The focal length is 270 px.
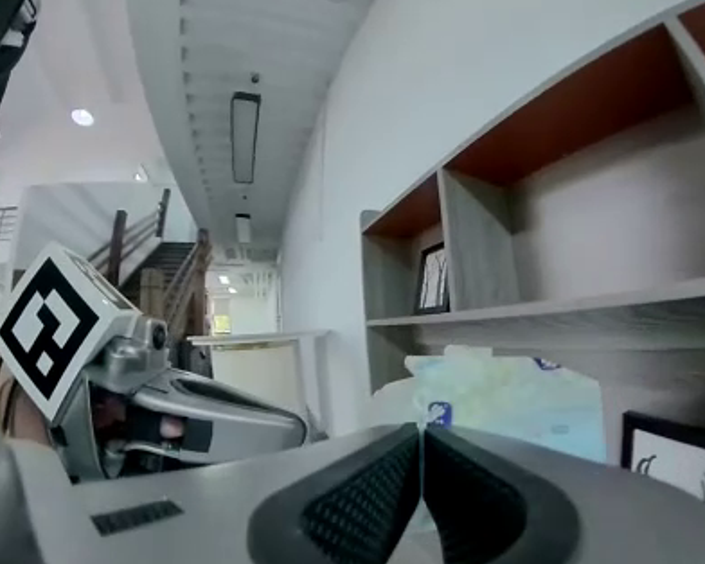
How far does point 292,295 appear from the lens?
302.6cm

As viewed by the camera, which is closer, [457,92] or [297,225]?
[457,92]

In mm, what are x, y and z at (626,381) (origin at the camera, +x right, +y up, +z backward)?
(298, -114, -192)

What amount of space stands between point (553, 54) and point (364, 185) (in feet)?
2.574

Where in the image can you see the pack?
[508, 403]

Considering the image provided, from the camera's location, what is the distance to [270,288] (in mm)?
4942

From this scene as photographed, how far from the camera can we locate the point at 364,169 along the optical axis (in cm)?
102.0

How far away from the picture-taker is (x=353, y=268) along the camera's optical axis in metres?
1.111

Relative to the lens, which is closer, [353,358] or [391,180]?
[391,180]

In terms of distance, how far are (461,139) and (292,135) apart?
8.247 ft

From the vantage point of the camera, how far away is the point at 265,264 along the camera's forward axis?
16.045 feet

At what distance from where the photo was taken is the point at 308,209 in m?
2.237

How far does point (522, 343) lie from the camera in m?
0.334

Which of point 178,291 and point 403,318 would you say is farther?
point 178,291

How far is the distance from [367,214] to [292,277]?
100.79 inches

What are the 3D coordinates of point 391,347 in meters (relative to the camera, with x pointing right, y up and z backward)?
(0.084, -0.149, -0.601)

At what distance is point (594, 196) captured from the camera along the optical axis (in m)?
0.240

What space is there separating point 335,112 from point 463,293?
67.11 inches
